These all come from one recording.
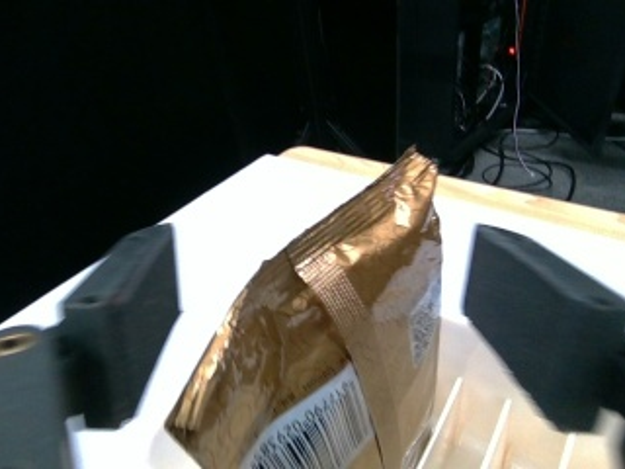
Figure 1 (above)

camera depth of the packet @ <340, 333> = 98 millimetres
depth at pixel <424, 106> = 1475 millimetres
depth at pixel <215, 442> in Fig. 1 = 79 millimetres
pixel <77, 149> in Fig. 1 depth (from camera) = 1018 millimetres
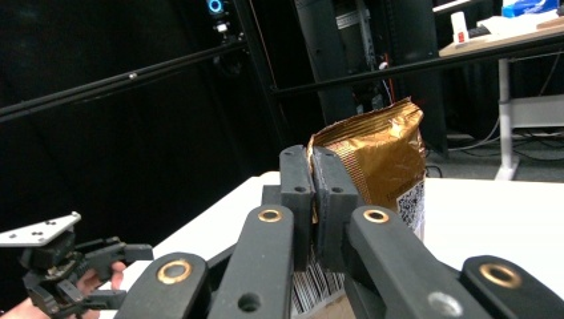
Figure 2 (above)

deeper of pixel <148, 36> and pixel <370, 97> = pixel <370, 97>
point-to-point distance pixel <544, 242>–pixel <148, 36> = 1432 millimetres
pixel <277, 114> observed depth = 1670 millimetres
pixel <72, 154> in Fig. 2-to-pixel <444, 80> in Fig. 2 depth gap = 838 millimetres
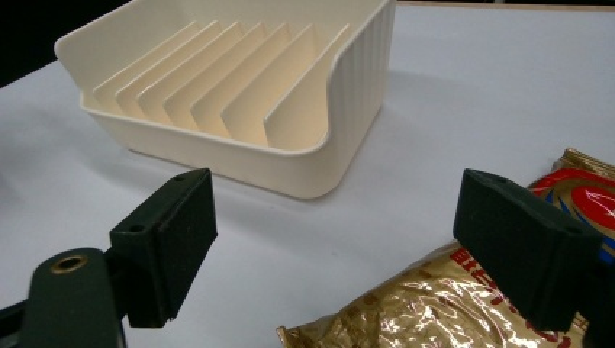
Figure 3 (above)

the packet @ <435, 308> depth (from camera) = 125 millimetres
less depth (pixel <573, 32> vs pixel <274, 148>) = pixel <274, 148>
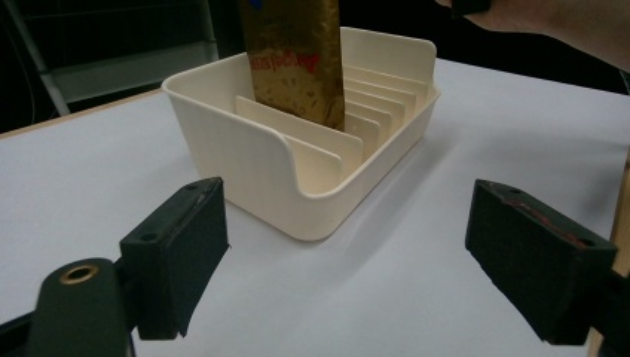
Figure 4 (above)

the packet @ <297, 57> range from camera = 238 millimetres
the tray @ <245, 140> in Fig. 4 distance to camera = 192 millimetres
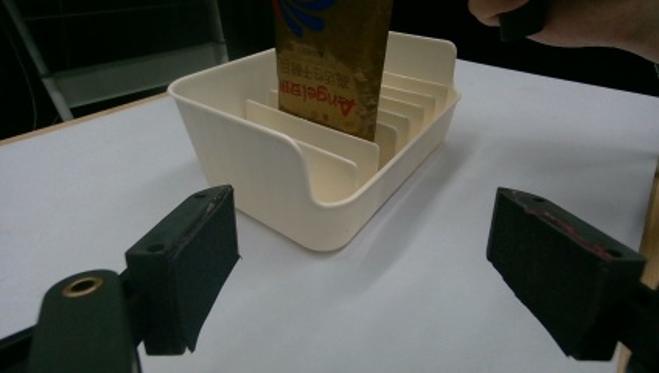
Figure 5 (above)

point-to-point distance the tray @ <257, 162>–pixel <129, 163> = 187 millimetres
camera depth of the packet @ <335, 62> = 220 millimetres
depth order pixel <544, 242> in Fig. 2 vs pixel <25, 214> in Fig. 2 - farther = pixel <25, 214> in Fig. 2
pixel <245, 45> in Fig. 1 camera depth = 1268 millimetres
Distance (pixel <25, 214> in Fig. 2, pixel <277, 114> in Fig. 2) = 1187 millimetres
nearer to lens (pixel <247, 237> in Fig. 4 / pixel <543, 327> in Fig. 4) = pixel <543, 327> in Fig. 4
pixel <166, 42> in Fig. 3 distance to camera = 274 millimetres
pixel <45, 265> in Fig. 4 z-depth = 214 millimetres
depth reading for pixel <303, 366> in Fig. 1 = 95 millimetres
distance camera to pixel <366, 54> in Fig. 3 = 175 millimetres
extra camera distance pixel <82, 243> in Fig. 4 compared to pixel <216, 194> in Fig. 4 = 138 millimetres
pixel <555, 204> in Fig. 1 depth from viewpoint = 418 millimetres
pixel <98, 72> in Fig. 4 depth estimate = 1439 millimetres
